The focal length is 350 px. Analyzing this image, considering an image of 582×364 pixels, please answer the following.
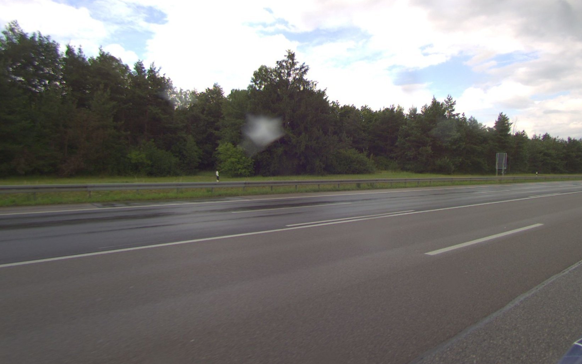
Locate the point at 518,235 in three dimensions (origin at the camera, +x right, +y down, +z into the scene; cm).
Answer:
(516, 116, 787)

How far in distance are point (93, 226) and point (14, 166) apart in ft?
77.6

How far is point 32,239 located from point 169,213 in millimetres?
4592

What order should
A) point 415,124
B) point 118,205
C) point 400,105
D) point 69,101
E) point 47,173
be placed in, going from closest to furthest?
point 118,205, point 69,101, point 47,173, point 415,124, point 400,105

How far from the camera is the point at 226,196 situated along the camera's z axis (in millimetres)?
19331

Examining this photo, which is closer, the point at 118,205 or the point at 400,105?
the point at 118,205

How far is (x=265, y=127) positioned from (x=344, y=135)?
50.0 feet

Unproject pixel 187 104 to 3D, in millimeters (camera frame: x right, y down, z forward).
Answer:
(-16004, -11591, 54652)

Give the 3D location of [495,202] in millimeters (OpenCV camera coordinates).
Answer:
(9114, 879, 15464)

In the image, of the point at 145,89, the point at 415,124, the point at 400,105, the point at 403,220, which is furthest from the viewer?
the point at 400,105

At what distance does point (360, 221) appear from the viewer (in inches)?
396

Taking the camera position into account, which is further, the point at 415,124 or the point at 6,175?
the point at 415,124

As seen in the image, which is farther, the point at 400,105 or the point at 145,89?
the point at 400,105

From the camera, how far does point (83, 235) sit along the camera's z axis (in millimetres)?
8076

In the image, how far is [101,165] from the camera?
103 ft

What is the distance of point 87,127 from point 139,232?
3150cm

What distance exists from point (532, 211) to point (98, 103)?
33.0 meters

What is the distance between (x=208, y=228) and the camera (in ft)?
29.7

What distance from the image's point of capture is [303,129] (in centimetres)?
3650

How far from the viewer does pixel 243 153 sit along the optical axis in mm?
35352

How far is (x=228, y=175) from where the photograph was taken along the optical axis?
35.0 m

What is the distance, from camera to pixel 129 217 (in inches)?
424

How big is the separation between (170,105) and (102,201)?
30749 mm
